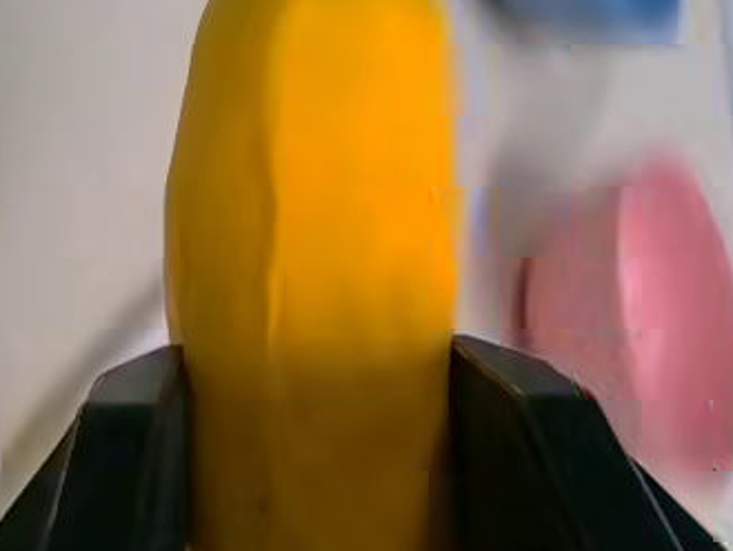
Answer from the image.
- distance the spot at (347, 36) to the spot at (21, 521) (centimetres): 5.5
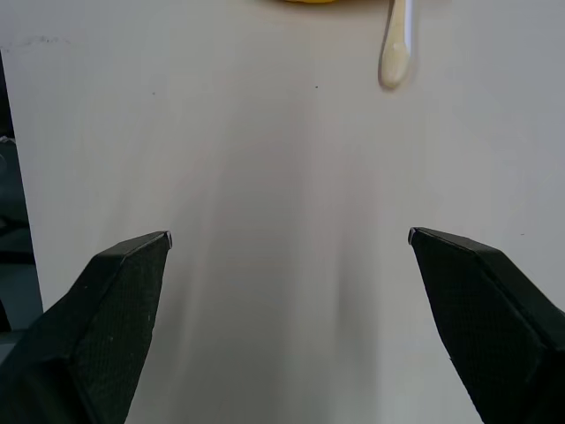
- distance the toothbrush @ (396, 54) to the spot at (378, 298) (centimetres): 15.5
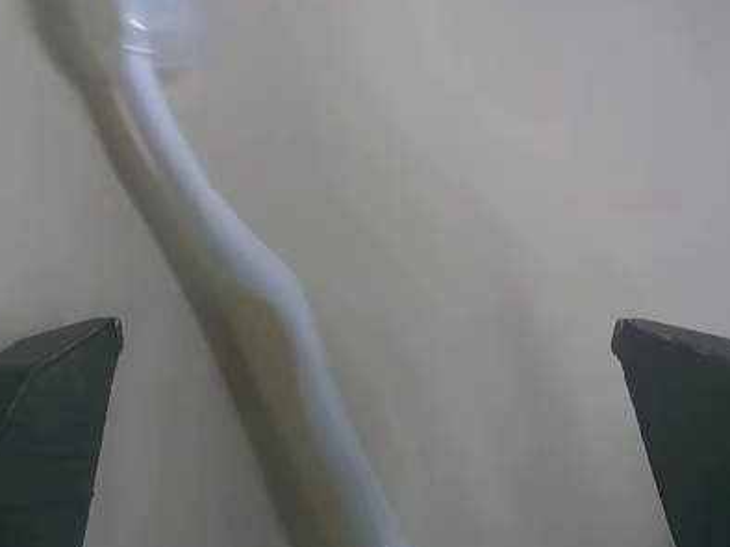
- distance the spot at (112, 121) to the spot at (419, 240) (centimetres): 6.2
